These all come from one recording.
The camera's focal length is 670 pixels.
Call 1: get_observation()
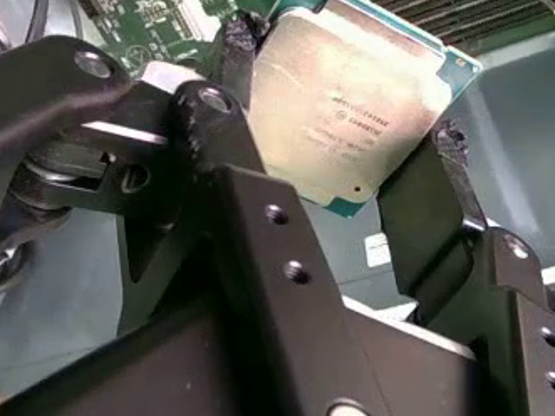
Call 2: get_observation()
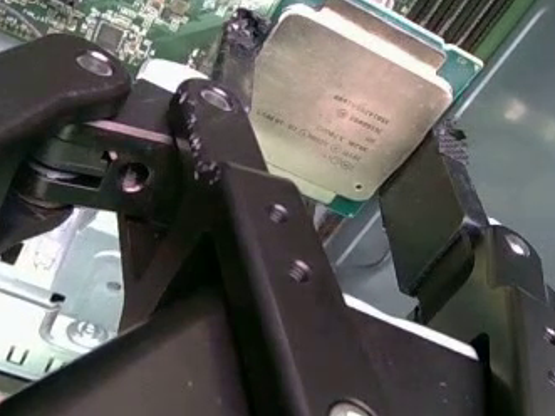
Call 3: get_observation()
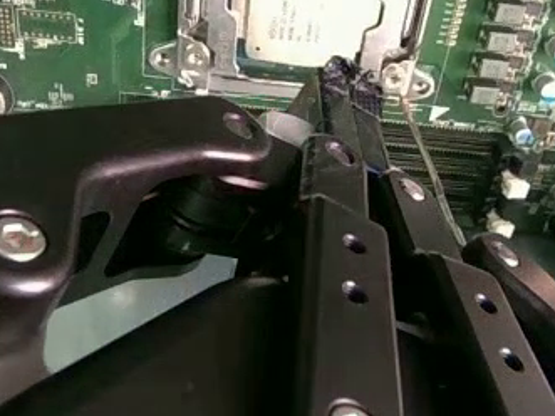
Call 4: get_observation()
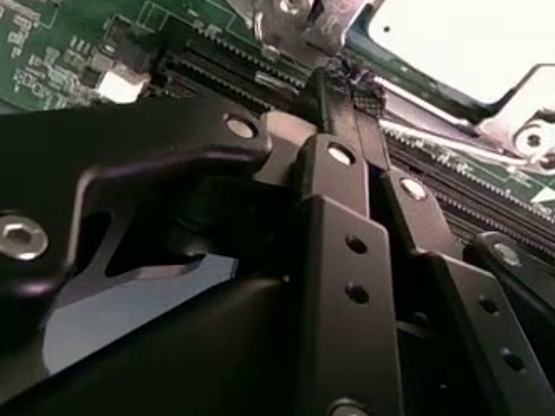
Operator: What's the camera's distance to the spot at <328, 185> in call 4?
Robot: About 0.108 meters
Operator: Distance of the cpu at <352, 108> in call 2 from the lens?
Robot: About 0.144 meters
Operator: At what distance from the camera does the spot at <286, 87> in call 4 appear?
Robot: About 0.165 meters
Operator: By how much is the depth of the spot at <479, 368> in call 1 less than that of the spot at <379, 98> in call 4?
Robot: 0.060 meters
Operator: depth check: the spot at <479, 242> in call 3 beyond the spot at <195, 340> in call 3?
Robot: Yes
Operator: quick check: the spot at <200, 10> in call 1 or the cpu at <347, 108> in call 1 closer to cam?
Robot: The cpu at <347, 108> in call 1
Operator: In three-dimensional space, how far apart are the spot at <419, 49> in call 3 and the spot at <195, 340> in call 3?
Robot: About 0.174 meters
